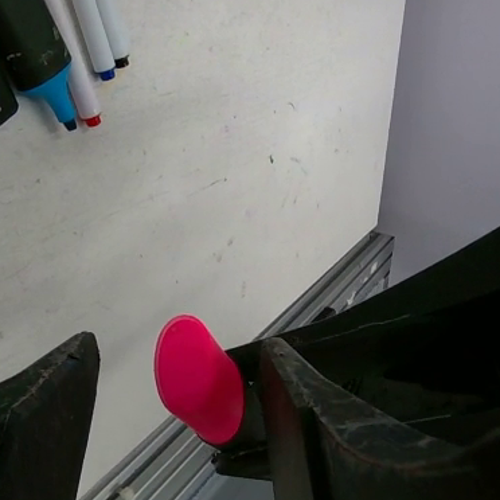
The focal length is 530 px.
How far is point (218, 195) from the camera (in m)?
0.36
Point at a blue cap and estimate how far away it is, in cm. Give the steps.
Position in the image: (51, 92)
Edges: (48, 81), (76, 127)
Span in pixels = sqrt((76 - 48)**2 + (127 - 81)**2) = 54 px
True span ~ 2.3 cm
Depth = focal length * true span / span in pixels = 530 * 2.3 / 54 = 22.6 cm
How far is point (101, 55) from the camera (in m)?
0.23
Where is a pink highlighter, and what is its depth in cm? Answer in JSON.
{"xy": [200, 385], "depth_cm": 13.7}
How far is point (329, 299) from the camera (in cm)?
59.1
